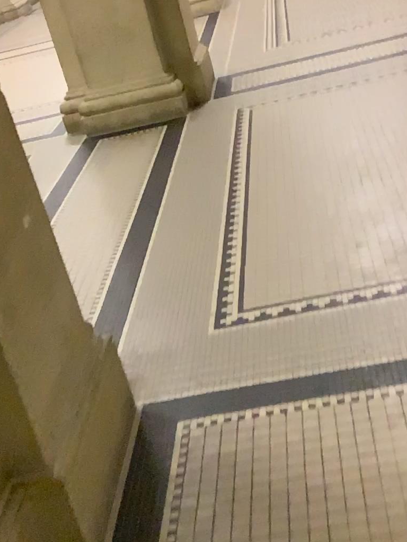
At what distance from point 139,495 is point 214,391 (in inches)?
17.1

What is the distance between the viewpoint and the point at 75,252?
3687 mm

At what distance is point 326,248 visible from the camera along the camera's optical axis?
3.15 metres

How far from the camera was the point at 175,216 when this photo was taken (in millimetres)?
3822

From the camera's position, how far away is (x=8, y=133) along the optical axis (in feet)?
6.80

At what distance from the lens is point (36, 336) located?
80.8 inches

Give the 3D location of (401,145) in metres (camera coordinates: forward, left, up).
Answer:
(3.95, -0.94, 0.60)

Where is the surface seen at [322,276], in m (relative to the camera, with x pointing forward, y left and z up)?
(2.97, -0.42, -0.02)

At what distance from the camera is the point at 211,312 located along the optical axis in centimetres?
294

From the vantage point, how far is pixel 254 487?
2.09 metres

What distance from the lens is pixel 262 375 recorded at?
2.52 metres

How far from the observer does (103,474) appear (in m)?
2.22

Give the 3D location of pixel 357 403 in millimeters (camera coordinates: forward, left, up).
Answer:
(2283, -415, -355)
